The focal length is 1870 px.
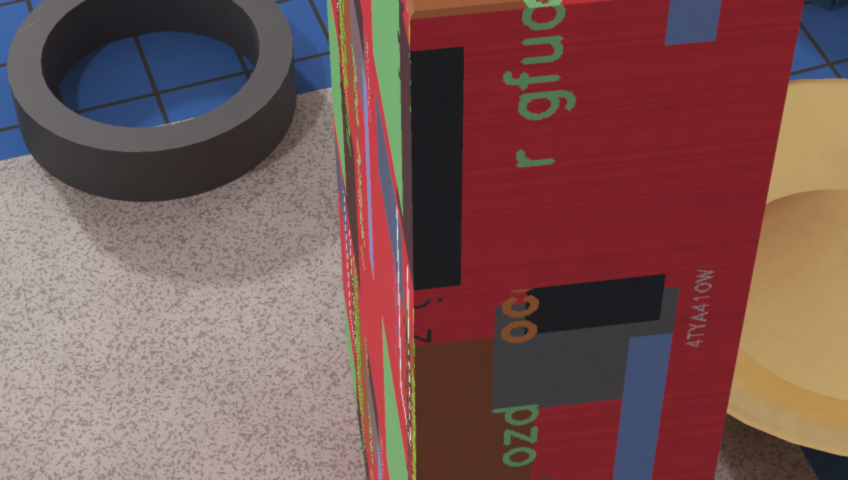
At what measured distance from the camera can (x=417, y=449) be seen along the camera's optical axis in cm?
34.8

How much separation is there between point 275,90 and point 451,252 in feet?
1.11

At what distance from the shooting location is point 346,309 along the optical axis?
57.3 centimetres

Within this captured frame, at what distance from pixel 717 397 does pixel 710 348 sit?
15 mm

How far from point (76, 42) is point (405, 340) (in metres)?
0.37

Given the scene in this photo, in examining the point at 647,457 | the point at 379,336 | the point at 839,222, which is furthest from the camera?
the point at 839,222

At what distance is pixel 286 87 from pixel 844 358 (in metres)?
0.21

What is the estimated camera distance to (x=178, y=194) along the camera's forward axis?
2.088 feet

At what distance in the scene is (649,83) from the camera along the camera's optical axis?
0.940 ft

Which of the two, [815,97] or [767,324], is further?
[815,97]

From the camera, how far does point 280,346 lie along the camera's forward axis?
594 millimetres

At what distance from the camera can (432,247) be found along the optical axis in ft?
1.01

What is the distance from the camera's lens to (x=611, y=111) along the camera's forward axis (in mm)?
290

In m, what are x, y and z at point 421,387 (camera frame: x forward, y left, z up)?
(0.334, 0.000, -0.026)

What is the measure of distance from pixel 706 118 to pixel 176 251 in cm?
35.2

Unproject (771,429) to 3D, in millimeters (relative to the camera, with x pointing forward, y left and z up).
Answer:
(544, -101, -55)

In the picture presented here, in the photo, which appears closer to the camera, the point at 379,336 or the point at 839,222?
the point at 379,336

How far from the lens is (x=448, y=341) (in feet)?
1.07

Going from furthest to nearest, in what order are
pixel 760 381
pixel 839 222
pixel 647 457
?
pixel 839 222
pixel 760 381
pixel 647 457

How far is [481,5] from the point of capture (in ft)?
0.89

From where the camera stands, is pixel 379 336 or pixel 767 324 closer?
pixel 379 336

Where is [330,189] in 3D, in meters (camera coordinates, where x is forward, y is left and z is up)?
(0.641, 0.032, 0.017)
